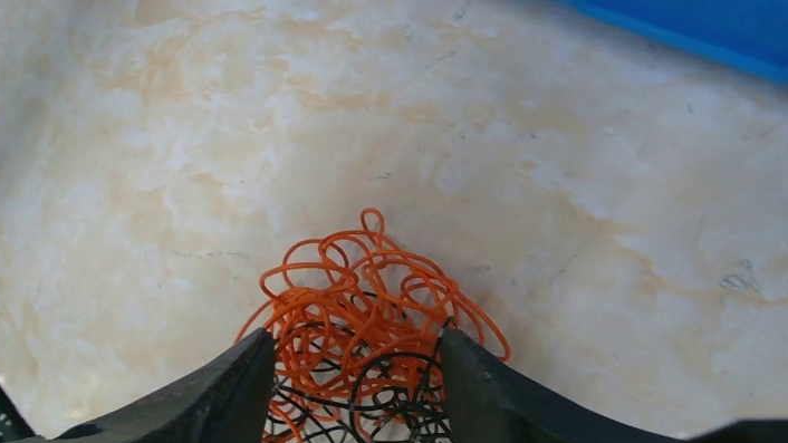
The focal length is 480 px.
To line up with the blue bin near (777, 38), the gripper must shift right.
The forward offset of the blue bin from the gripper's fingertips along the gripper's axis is 5.9 cm.
